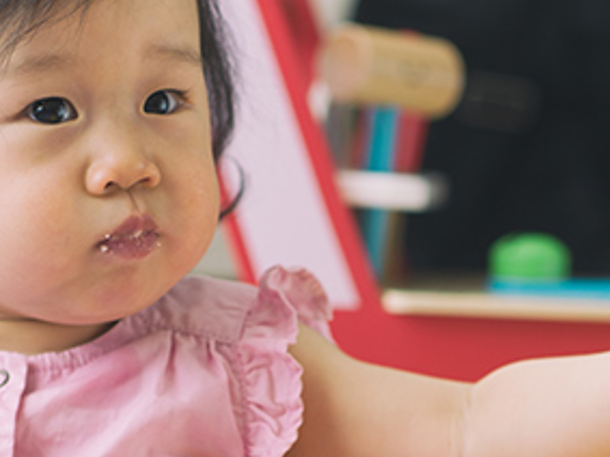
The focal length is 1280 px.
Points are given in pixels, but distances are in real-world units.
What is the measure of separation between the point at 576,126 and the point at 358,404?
1006 mm

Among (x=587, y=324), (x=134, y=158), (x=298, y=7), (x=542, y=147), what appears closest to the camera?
(x=134, y=158)

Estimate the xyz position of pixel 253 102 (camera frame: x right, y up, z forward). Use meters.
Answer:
(-0.03, 0.08, 0.86)

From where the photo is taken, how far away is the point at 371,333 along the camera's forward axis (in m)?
0.85

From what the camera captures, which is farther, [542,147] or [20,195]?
[542,147]

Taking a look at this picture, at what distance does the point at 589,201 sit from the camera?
1.44m

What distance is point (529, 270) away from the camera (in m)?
0.95

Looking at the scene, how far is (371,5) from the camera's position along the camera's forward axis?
147cm

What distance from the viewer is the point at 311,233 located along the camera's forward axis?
2.80 feet

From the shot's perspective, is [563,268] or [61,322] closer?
[61,322]

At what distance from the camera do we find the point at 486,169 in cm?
148

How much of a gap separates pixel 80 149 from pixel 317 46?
2.42 feet

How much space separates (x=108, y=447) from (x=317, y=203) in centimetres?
37

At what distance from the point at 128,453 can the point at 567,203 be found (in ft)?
3.35

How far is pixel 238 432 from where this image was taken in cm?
52

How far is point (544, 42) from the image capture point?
149 centimetres

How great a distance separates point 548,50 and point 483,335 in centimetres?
71

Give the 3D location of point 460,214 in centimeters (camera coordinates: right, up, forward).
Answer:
(18, 2, 147)

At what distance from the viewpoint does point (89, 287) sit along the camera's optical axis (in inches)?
18.9

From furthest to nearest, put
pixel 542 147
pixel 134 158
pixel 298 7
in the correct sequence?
pixel 542 147
pixel 298 7
pixel 134 158

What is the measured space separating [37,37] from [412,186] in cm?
50

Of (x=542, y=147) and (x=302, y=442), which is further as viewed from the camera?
(x=542, y=147)

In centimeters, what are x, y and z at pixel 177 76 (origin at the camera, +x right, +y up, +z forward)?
(-5, 6, 50)
